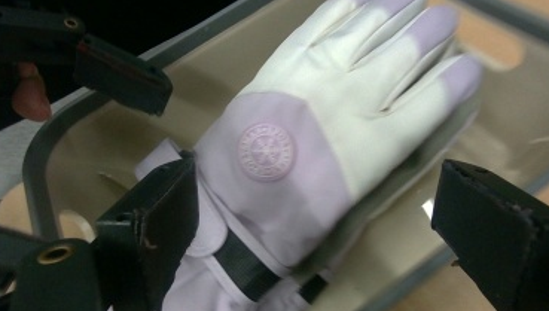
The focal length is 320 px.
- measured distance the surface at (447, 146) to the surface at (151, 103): 15.8 cm
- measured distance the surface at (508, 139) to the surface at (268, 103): 16.3 cm
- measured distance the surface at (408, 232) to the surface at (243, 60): 16.5 cm
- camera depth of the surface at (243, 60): 24.1 cm
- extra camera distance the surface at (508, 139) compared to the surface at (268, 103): 3.7 cm
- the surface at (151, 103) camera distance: 15.9 cm
